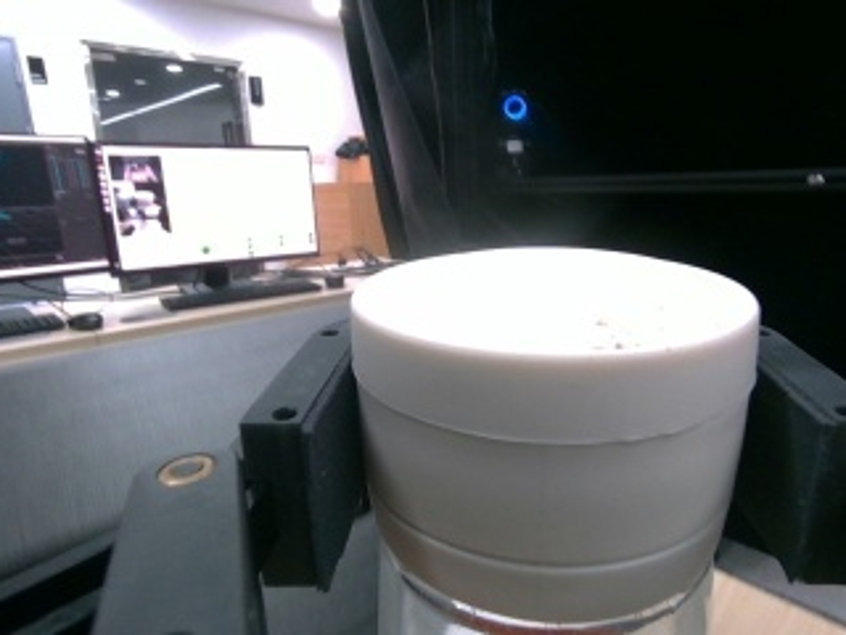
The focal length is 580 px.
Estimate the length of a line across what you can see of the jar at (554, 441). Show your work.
True span ≈ 5.0 cm
Endpoints: (366, 441), (741, 441)
Span in the image = 741 - 366 = 375 px
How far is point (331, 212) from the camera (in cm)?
400.4
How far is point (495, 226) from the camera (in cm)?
164.3
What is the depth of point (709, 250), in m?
1.230
